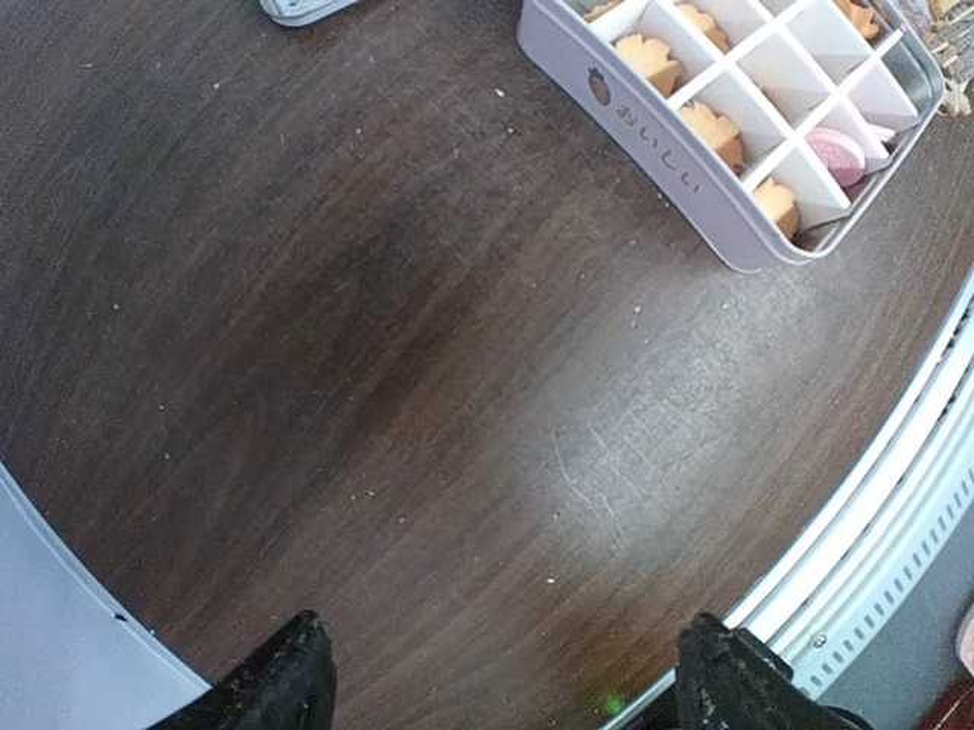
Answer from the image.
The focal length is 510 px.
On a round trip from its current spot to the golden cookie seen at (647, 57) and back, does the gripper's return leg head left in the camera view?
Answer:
yes
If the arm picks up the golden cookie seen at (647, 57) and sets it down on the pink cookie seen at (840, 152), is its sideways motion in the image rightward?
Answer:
yes
